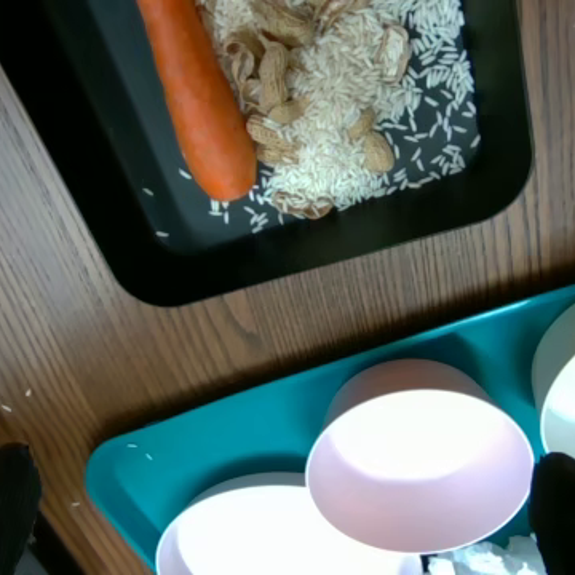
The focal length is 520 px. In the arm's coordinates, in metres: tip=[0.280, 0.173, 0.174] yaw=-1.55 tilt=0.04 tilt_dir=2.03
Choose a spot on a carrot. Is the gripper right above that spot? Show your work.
Carrot: at (218, 150)
Spot straight below the gripper: (297, 194)
Offset right in the picture: about -0.033 m
Offset up in the picture: about 0.025 m
Picture right, in the arm's axes = (cos(yaw), sin(yaw)) = (cos(-1.55), sin(-1.55)) = (0.021, -1.000)
Picture up, in the arm's axes = (-sin(yaw), cos(yaw)) = (1.000, 0.021)
Move = offset right * picture right + offset up * picture up = -0.033 * (0.021, -1.000) + 0.025 * (1.000, 0.021) = (0.024, 0.034) m
New position = tip + move = (0.280, 0.173) + (0.024, 0.034) = (0.304, 0.207) m
Length of the move = sqrt(0.024^2 + 0.034^2) = 0.042 m
Lined up (within 0.02 m)? 0.042 >= 0.02, so no
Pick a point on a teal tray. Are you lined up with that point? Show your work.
Teal tray: at (246, 433)
Spot straight below the gripper: (297, 194)
Offset right in the picture: about -0.028 m
Offset up in the picture: about -0.158 m
Picture right, in the arm's axes = (cos(yaw), sin(yaw)) = (cos(-1.55), sin(-1.55)) = (0.021, -1.000)
Picture up, in the arm's axes = (-sin(yaw), cos(yaw)) = (1.000, 0.021)
Move = offset right * picture right + offset up * picture up = -0.028 * (0.021, -1.000) + (-0.158) * (1.000, 0.021) = (-0.159, 0.025) m
New position = tip + move = (0.280, 0.173) + (-0.159, 0.025) = (0.121, 0.198) m
Length of the move = sqrt((-0.159)^2 + 0.025^2) = 0.161 m
Lined up (within 0.02 m)? 0.161 >= 0.02, so no
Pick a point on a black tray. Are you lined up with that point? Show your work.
Black tray: at (69, 42)
Spot straight below the gripper: (297, 194)
Offset right in the picture: about -0.102 m
Offset up in the picture: about 0.066 m
Picture right, in the arm's axes = (cos(yaw), sin(yaw)) = (cos(-1.55), sin(-1.55)) = (0.021, -1.000)
Picture up, in the arm's axes = (-sin(yaw), cos(yaw)) = (1.000, 0.021)
Move = offset right * picture right + offset up * picture up = -0.102 * (0.021, -1.000) + 0.066 * (1.000, 0.021) = (0.064, 0.103) m
New position = tip + move = (0.280, 0.173) + (0.064, 0.103) = (0.344, 0.276) m
Length of the move = sqrt(0.064^2 + 0.103^2) = 0.121 m
Lined up (within 0.02 m)? 0.121 >= 0.02, so no
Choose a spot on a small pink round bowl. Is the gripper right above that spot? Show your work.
Small pink round bowl: at (420, 457)
Spot straight below the gripper: (297, 194)
Offset right in the picture: about 0.081 m
Offset up in the picture: about -0.167 m
Picture right, in the arm's axes = (cos(yaw), sin(yaw)) = (cos(-1.55), sin(-1.55)) = (0.021, -1.000)
Picture up, in the arm's axes = (-sin(yaw), cos(yaw)) = (1.000, 0.021)
Move = offset right * picture right + offset up * picture up = 0.081 * (0.021, -1.000) + (-0.167) * (1.000, 0.021) = (-0.165, -0.085) m
New position = tip + move = (0.280, 0.173) + (-0.165, -0.085) = (0.115, 0.088) m
Length of the move = sqrt((-0.165)^2 + (-0.085)^2) = 0.186 m
Lined up (within 0.02 m)? 0.186 >= 0.02, so no
